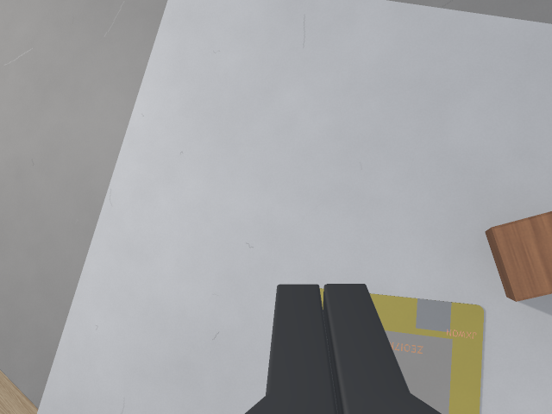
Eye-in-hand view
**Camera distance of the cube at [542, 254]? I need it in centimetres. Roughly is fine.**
19 centimetres

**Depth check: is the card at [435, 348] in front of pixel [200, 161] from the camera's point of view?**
yes

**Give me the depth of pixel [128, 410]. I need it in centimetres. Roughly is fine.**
28 centimetres

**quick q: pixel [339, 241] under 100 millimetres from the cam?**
no

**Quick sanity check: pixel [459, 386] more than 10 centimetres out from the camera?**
yes

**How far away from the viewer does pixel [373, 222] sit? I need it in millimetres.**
245 millimetres

